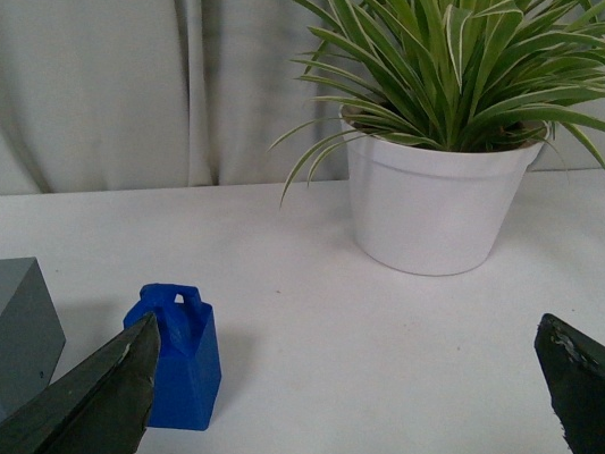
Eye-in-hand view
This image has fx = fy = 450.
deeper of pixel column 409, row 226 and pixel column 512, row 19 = pixel column 409, row 226
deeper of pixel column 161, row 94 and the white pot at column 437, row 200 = pixel column 161, row 94
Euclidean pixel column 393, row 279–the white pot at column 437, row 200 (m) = 0.092
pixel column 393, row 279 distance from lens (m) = 0.421
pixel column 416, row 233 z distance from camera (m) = 0.397
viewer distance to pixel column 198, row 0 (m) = 0.437
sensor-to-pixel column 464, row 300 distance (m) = 0.396
